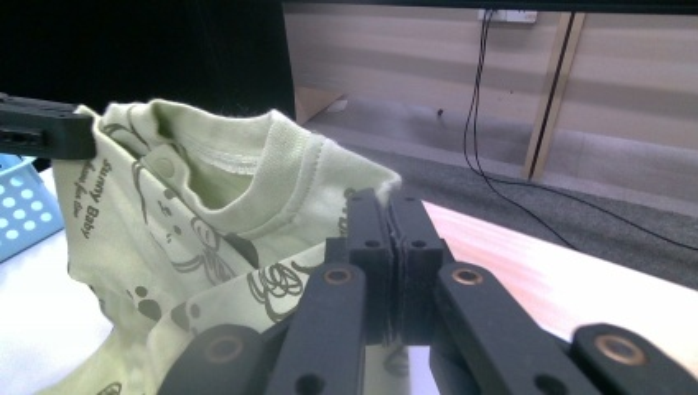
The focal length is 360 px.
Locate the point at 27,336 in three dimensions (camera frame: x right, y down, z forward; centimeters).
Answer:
(-25.5, 11.2, 28.3)

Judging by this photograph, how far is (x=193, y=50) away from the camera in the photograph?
105.7cm

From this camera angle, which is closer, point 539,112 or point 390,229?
point 390,229

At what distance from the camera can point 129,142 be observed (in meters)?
0.180

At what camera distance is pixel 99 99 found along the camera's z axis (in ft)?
2.906

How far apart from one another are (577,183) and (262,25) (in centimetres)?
126.7

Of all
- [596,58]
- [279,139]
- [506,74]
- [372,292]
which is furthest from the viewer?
[506,74]

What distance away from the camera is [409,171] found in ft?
5.024

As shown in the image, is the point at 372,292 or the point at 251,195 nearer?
the point at 372,292

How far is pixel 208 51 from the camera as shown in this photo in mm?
1071

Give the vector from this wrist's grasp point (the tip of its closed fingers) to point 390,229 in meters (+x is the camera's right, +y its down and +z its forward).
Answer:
(0.002, 0.002, -0.021)

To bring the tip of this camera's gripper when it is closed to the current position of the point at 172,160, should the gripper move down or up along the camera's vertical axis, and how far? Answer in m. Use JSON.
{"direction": "up", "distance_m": 0.024}

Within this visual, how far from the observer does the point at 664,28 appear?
0.926 metres

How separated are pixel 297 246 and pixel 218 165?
0.184 feet

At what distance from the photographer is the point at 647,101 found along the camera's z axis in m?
1.031

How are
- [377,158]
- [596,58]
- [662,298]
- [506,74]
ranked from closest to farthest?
[662,298] < [596,58] < [506,74] < [377,158]

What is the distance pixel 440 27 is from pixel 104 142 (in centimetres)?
124.3

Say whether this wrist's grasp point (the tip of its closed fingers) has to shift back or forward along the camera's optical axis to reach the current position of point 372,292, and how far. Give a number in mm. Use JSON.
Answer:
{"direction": "back", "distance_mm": 33}

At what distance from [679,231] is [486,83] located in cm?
77.2

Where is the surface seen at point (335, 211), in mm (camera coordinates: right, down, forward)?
(-5, 6, 135)

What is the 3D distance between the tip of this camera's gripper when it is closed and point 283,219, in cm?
5.1

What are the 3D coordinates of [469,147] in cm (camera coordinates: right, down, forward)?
(54.5, -21.9, 160.1)

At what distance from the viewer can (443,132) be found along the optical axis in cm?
171.6

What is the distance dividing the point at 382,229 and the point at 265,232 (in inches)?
3.31

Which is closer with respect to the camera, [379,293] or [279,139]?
[379,293]

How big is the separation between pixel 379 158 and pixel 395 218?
5.106ft

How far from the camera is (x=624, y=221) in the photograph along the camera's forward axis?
1188 millimetres
